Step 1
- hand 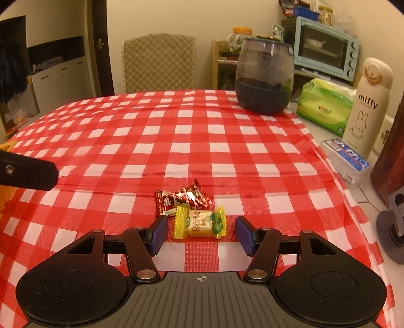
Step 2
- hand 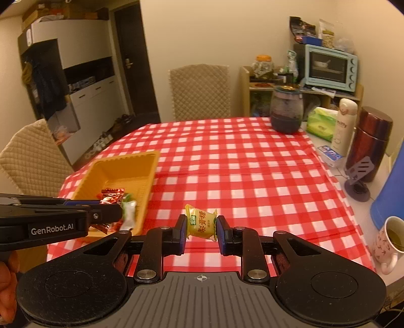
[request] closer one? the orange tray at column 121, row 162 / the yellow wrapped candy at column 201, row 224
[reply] yellow wrapped candy
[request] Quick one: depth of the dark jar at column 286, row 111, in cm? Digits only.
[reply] 59.3
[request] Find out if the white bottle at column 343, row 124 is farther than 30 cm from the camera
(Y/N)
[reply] Y
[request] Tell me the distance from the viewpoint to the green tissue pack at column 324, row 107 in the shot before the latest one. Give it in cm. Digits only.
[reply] 33.8
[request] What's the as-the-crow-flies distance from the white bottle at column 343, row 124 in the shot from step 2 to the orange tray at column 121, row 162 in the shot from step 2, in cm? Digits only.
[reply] 68.4
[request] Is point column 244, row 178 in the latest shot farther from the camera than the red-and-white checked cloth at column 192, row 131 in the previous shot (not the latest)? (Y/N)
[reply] Y
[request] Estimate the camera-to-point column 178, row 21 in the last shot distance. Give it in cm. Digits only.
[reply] 112.6
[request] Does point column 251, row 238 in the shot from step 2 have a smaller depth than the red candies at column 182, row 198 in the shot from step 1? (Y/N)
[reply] Y
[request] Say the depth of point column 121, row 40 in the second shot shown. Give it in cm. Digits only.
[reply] 249.2
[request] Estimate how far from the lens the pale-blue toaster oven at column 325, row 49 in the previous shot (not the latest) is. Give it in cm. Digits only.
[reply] 73.2
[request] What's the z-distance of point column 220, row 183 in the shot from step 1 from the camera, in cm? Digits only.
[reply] 21.1
